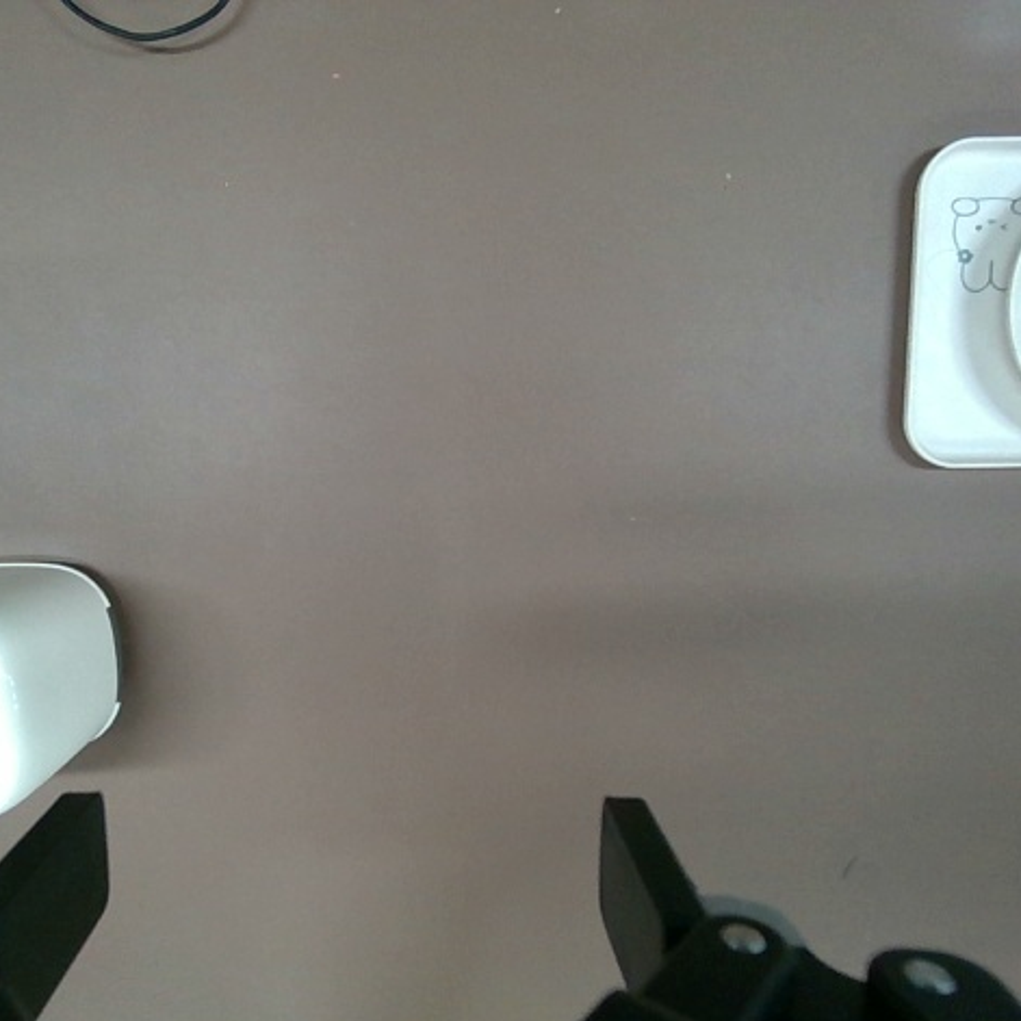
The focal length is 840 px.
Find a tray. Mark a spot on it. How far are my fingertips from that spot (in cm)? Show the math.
Where the fingertips would meet: at (352, 847), depth ≈ 16.4 cm
Tray: at (974, 412), depth ≈ 58.2 cm
Ahead = object depth - fingertip depth = 58.2 - 16.4 = 41.8 cm
Right of the fingertips ≈ 40.8 cm
Down from the fingertips ≈ -14.4 cm
Total distance = √(ahead² + right² + down²) = √(41.8² + 40.8² + (-14.4)²) = 60.2 cm
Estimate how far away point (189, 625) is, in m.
0.610
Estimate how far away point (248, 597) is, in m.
0.607
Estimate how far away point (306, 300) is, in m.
0.582
